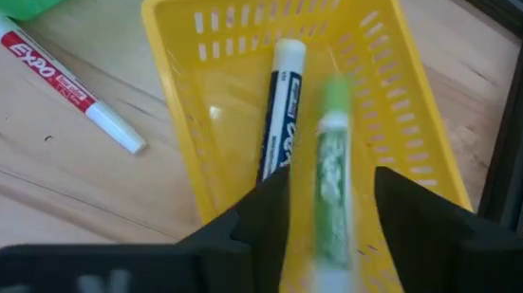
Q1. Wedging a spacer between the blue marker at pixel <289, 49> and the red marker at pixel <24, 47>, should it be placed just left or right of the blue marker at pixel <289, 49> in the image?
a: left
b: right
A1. a

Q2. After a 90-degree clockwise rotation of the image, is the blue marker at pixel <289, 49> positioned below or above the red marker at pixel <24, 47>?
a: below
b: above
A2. a

